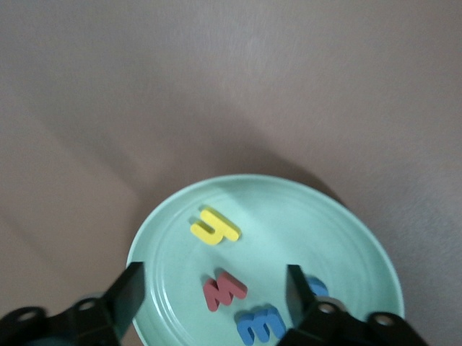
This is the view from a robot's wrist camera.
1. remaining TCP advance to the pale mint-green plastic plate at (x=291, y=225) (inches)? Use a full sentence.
The pale mint-green plastic plate at (x=291, y=225) lies ahead of the gripper tips, along the gripper axis, by 1.7in.
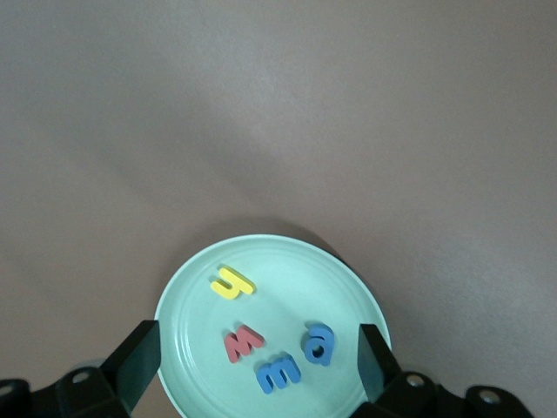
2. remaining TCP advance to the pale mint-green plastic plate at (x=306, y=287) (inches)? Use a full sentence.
The pale mint-green plastic plate at (x=306, y=287) lies ahead of the gripper tips, along the gripper axis, by 4.9in.
